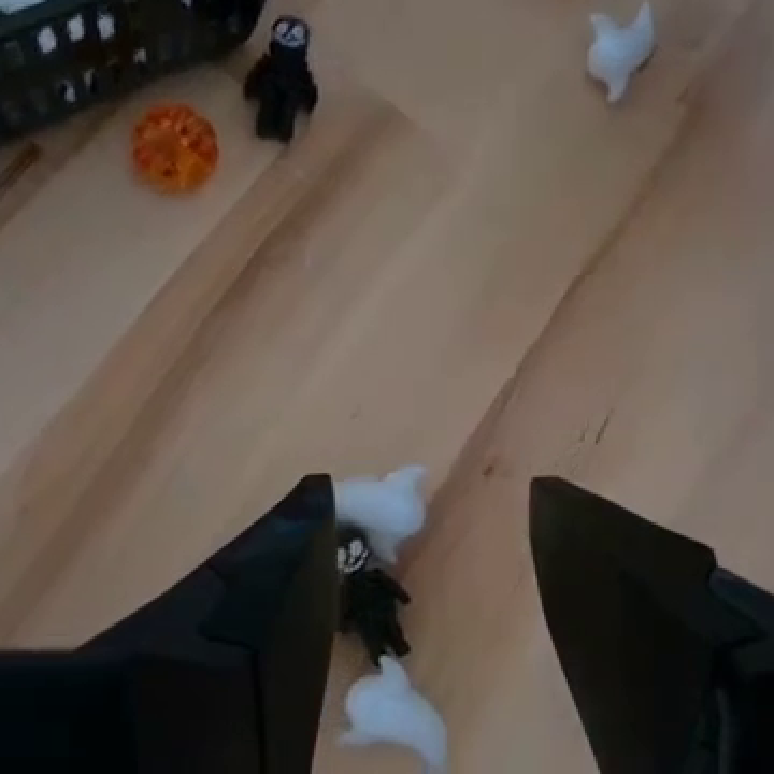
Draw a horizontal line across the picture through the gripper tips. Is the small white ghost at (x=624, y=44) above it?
Yes.
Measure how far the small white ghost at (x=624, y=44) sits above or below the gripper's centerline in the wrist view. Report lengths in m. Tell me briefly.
0.085 m up relative to the gripper axis.
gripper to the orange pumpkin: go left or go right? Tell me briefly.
Should be left.
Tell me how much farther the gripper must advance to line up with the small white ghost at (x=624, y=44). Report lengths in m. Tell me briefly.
0.151 m.
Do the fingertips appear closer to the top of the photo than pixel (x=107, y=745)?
Yes.
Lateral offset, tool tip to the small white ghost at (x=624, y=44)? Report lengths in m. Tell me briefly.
About 0.067 m right, I think.
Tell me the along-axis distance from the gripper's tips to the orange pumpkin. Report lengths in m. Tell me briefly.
Roughly 0.105 m.
